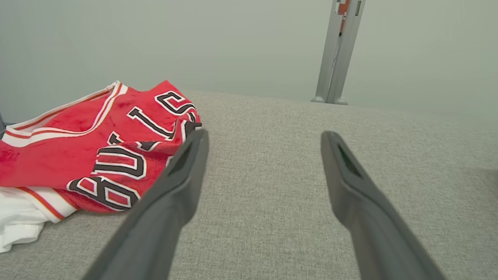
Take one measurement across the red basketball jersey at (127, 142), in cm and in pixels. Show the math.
Actual size ≈ 18.5 cm
Opposite edges: (9, 191), (197, 114)
Apparent size = √((197 − 9)² + (191 − 114)²) = 203 px
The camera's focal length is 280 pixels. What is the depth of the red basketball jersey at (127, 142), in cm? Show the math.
Depth = focal length × actual size / apparent size = 280 × 18.5 / 203 = 25.5 cm
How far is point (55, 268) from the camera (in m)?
0.199
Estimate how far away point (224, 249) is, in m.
0.219
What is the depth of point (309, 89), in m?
0.792
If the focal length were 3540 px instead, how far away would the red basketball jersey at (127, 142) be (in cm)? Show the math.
Depth = focal length × actual size / apparent size = 3540 × 18.5 / 203 = 322.6 cm
